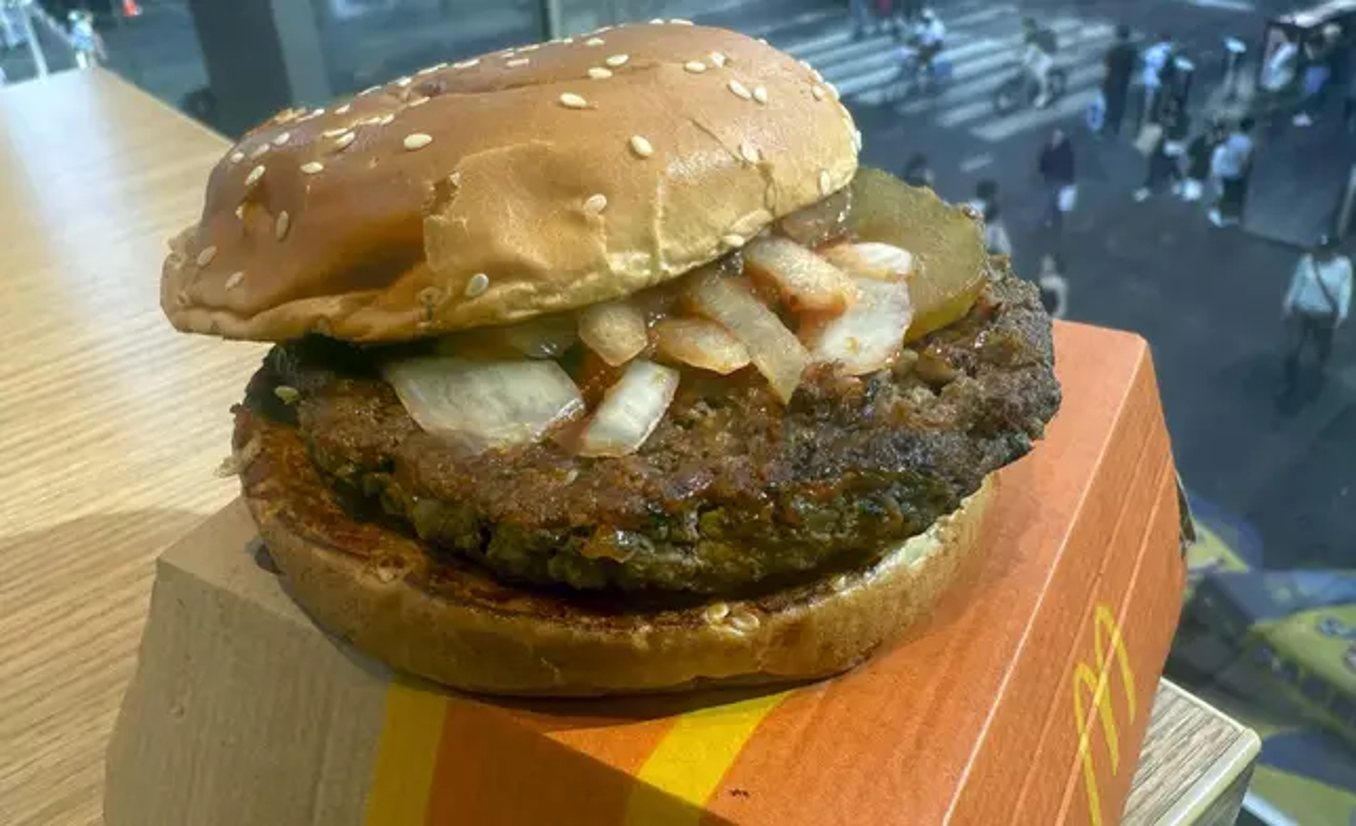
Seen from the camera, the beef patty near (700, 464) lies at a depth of 237mm.
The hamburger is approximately 118mm in width.
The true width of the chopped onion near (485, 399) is 12mm.
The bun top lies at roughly 241mm from the camera.
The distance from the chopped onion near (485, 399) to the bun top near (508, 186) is 28mm.
